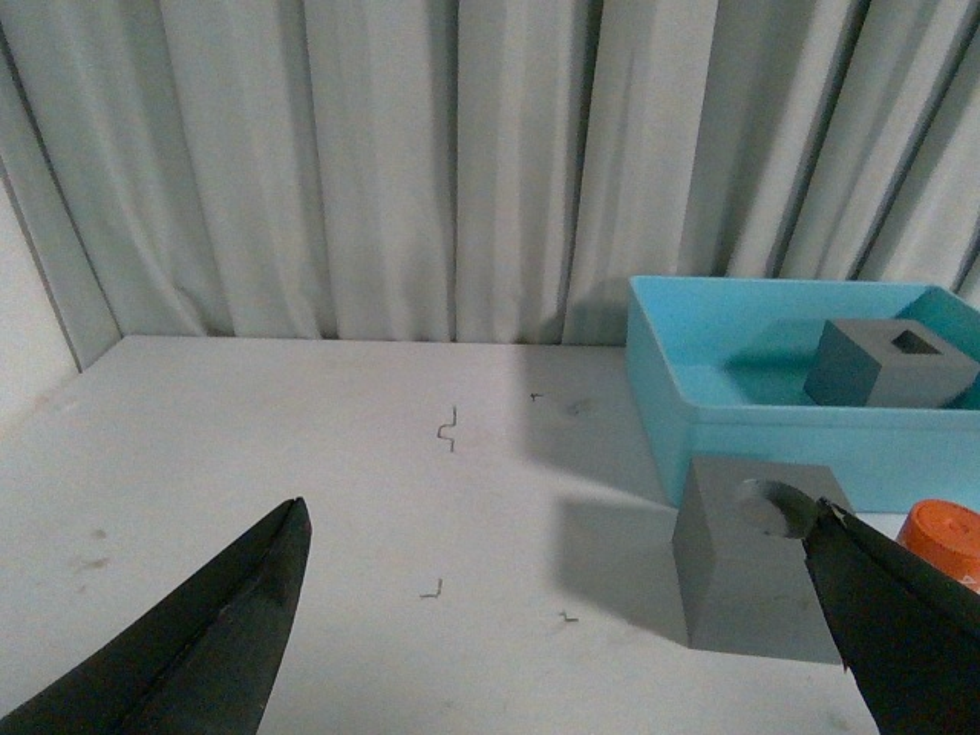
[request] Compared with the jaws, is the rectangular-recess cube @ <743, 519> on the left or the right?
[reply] Right.
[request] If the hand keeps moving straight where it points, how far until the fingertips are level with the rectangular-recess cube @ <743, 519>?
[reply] 18.7cm.
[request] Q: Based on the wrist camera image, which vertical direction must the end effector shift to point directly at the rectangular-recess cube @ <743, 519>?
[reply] Down.
